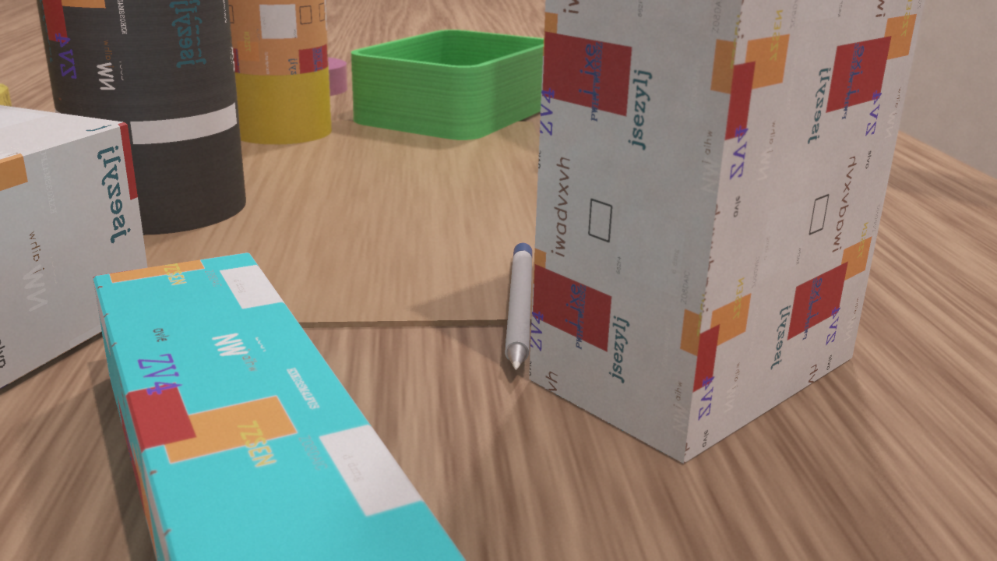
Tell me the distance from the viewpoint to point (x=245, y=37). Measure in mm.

505 mm

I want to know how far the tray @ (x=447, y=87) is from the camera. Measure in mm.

537 mm

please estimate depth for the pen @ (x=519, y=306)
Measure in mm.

316 mm

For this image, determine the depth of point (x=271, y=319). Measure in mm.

246 mm

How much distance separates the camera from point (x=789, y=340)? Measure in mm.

269 mm

